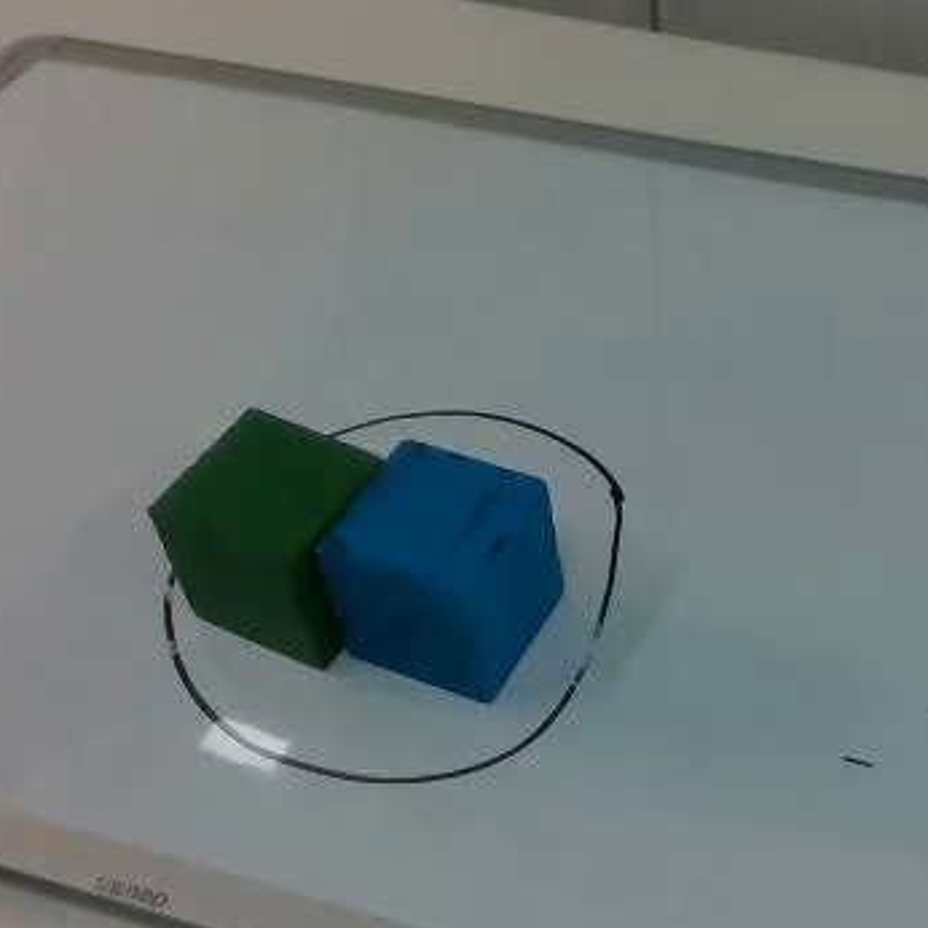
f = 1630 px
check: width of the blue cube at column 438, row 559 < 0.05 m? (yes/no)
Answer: no
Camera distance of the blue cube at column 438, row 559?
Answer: 0.460 m
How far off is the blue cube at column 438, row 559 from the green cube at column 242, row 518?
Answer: 0.062 m
